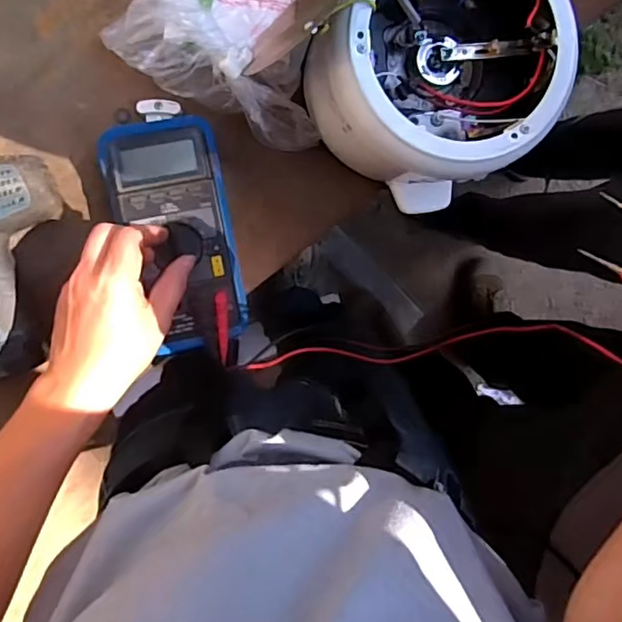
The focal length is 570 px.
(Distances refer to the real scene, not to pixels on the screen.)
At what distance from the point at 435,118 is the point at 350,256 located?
91.8 cm

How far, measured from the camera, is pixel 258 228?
0.528 meters

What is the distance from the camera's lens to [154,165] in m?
0.468

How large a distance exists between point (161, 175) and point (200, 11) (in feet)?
0.457

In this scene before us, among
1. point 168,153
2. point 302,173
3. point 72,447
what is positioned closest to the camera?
point 72,447

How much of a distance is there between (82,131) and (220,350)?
231mm

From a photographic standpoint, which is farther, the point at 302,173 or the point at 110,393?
the point at 302,173

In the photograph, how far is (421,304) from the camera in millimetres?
1410

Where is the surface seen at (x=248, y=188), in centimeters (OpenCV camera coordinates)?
(-5.8, -11.8, 51.6)

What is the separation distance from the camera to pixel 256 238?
0.529 metres

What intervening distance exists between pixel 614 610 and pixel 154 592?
24.1cm

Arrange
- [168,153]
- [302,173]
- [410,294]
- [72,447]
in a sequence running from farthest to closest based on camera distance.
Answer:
1. [410,294]
2. [302,173]
3. [168,153]
4. [72,447]

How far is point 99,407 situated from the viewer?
40.8 centimetres

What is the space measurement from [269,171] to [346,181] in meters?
0.073

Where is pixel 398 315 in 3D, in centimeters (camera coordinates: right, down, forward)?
(21.6, -0.4, 141.6)

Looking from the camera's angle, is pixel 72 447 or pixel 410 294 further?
pixel 410 294

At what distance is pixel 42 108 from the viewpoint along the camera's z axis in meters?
0.479

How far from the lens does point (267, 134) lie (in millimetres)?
476

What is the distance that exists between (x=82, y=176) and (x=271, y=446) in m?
0.283

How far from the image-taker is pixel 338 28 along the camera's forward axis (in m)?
0.357

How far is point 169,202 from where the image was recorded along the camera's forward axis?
47.0 centimetres

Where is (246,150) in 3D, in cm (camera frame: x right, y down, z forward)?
(-5.9, -15.1, 50.4)

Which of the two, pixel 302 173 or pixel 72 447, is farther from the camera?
pixel 302 173
